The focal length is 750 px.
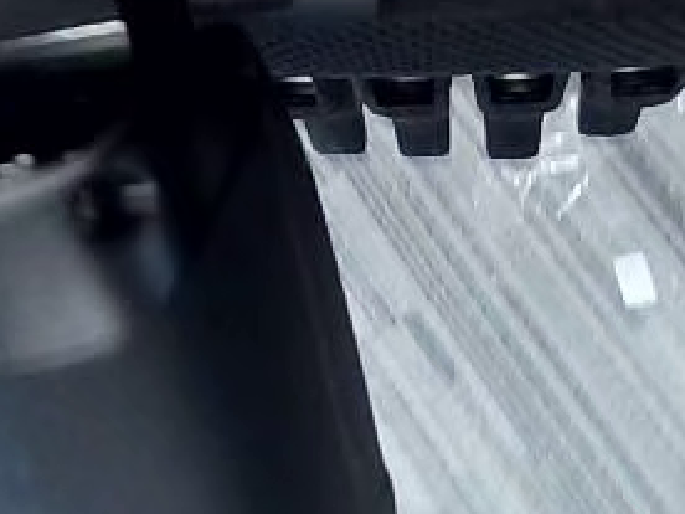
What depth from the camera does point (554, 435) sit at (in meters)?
0.556

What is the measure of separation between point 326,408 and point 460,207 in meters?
0.545

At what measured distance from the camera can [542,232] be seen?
0.568 meters

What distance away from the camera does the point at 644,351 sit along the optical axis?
0.532 meters

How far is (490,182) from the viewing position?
0.587 m

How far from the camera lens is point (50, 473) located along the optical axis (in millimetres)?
51

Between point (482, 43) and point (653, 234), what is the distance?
518mm

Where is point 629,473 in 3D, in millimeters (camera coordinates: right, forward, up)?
(213, 533, -161)

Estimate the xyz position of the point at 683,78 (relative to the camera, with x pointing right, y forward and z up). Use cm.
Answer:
(4.1, 8.5, 2.1)

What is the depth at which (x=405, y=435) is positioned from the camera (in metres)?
0.606

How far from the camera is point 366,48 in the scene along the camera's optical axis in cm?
6.7

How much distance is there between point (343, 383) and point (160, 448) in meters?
0.022

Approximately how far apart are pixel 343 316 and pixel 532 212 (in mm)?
517

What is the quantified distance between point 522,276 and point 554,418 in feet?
0.367

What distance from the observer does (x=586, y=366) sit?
549 mm

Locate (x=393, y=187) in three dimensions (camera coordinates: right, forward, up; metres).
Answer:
(0.044, 0.621, 0.058)

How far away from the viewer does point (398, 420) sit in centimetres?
61.0

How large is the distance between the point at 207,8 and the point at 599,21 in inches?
1.19
